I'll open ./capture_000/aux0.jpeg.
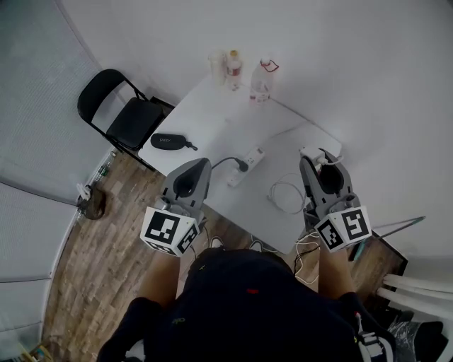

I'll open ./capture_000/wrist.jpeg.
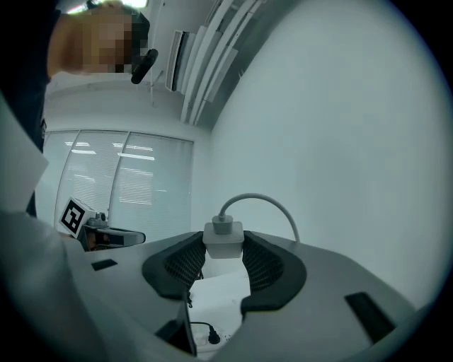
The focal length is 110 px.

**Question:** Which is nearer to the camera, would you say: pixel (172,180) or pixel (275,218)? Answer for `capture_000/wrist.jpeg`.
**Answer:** The nearer one is pixel (275,218).

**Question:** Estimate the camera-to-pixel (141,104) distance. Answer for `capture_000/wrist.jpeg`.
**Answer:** Around 153.5 cm.

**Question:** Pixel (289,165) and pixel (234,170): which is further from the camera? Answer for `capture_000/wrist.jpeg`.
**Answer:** Pixel (234,170) is farther.

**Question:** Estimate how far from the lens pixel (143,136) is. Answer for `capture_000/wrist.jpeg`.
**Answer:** It's about 143.6 cm away.

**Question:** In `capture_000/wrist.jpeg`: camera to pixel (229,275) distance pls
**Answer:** Estimated at 58.8 cm.

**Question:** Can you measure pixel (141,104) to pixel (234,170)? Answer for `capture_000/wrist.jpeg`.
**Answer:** Approximately 233.7 cm.

